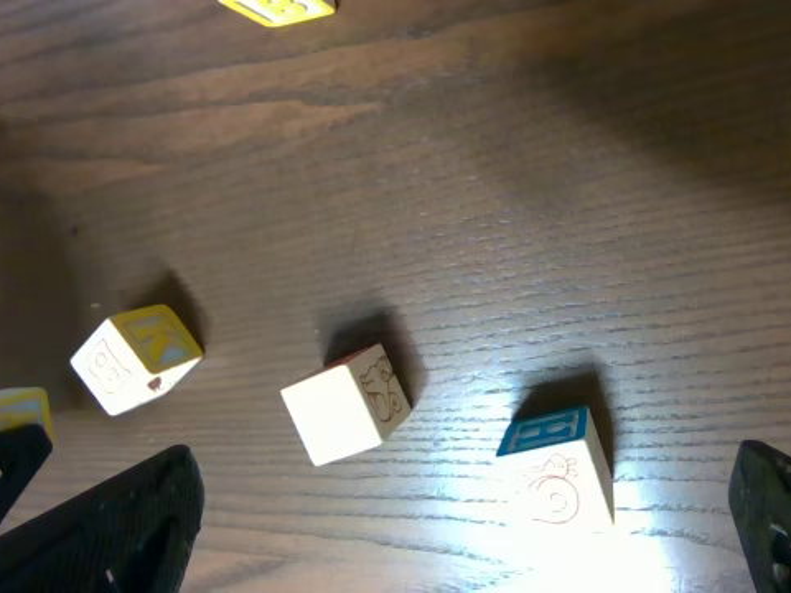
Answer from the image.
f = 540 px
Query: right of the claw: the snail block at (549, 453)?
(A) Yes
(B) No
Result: A
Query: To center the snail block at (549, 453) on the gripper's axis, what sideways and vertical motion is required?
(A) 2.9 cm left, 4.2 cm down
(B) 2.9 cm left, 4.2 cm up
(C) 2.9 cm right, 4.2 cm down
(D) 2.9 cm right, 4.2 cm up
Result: C
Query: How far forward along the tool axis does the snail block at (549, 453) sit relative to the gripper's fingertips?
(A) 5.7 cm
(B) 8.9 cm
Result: A
